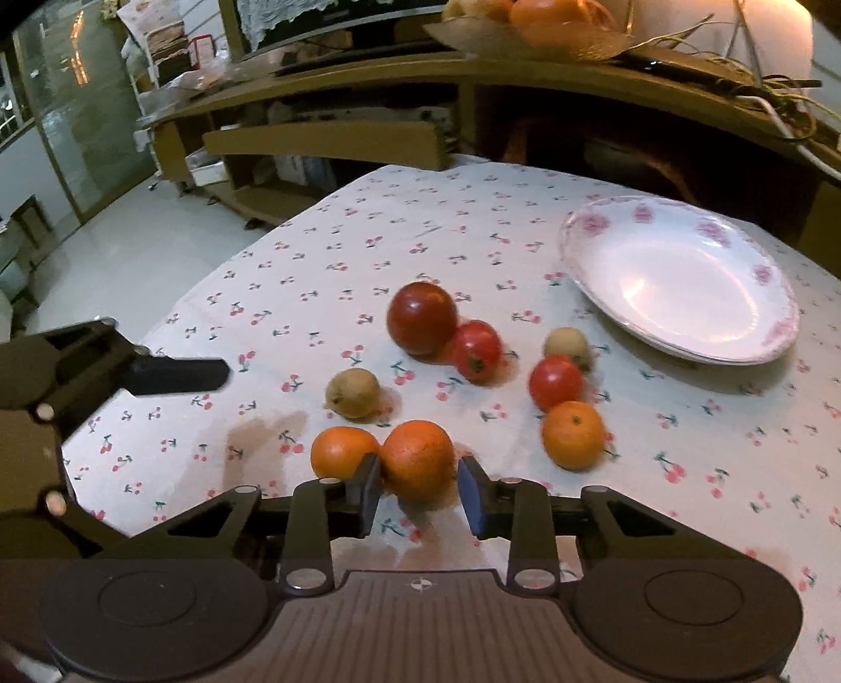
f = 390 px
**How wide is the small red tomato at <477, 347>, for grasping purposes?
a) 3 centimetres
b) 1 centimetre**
a

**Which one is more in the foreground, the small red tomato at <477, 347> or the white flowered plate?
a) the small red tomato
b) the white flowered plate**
a

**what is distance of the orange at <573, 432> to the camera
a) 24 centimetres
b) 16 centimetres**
b

